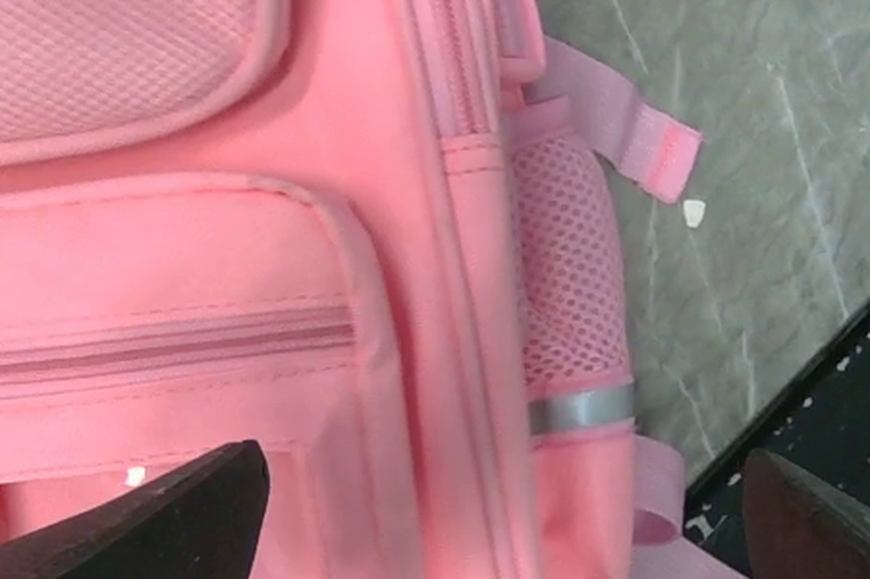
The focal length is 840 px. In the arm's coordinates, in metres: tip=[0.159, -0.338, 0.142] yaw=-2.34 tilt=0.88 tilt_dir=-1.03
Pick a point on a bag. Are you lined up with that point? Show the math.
Bag: at (107, 190)
Spot straight below the gripper: (458, 439)
Offset right in the picture: about -0.072 m
Offset up in the picture: about 0.051 m
Picture right, in the arm's axes = (cos(yaw), sin(yaw)) = (cos(-2.34), sin(-2.34)) = (-0.696, -0.718)
Picture up, in the arm's axes = (-sin(yaw), cos(yaw)) = (0.718, -0.696)
Move = offset right * picture right + offset up * picture up = -0.072 * (-0.696, -0.718) + 0.051 * (0.718, -0.696) = (0.087, 0.016) m
Target = tip + move = (0.159, -0.338) + (0.087, 0.016) = (0.246, -0.322) m
Length of the move = sqrt(0.087^2 + 0.016^2) = 0.088 m
Lined up (within 0.02 m)? 0.088 >= 0.02, so no
